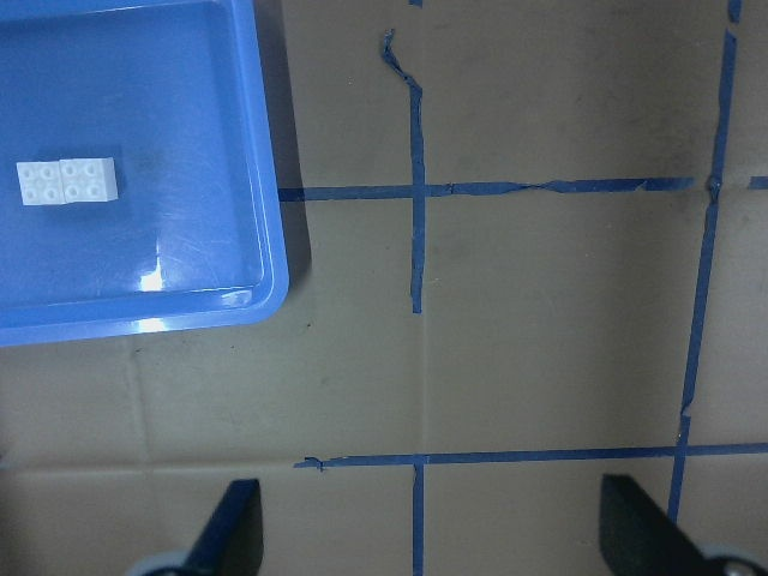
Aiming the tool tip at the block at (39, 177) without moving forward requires 273 millimeters to the left and 112 millimeters up.
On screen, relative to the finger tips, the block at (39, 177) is higher.
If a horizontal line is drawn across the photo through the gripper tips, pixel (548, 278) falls above it.
